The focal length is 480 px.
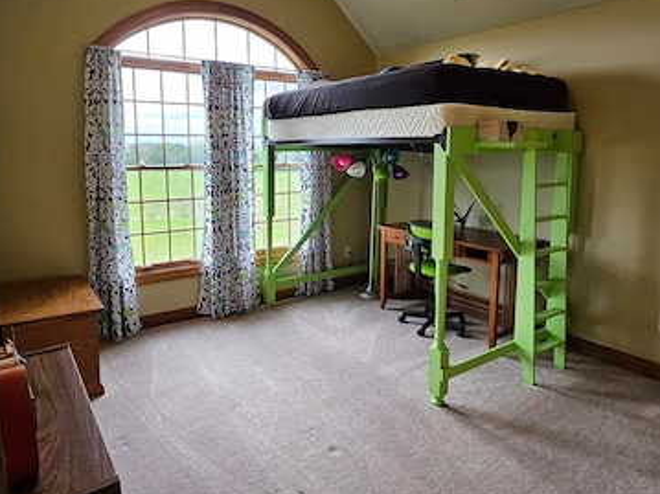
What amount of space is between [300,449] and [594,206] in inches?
95.9

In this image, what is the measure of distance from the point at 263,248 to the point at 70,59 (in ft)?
7.14

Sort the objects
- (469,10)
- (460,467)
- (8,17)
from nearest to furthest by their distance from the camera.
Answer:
(460,467)
(8,17)
(469,10)

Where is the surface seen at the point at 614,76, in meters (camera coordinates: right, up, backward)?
(1.79, 1.10, -3.03)

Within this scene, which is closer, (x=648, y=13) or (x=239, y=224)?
(x=648, y=13)

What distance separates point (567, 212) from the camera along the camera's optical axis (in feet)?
10.3

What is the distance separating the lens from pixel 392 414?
8.63 feet

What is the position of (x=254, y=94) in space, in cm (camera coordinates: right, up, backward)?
(-65, 130, -390)

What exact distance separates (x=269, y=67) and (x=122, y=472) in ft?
10.5

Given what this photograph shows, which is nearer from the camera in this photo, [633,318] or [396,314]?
[633,318]

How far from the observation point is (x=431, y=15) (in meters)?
3.81

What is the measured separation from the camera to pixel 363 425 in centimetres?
253

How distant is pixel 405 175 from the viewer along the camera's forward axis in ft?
13.9

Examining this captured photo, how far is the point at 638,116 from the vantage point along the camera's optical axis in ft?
9.72

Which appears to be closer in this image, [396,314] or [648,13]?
[648,13]

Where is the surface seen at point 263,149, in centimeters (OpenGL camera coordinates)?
(-57, 85, -398)

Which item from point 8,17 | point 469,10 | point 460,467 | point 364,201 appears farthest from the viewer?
point 364,201

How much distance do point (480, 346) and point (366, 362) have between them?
2.88 feet

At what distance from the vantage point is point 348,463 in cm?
224

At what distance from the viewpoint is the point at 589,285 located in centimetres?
335

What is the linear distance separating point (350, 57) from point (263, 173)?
1.41 metres

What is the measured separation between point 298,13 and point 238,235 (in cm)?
202

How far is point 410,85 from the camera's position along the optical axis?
2459 millimetres
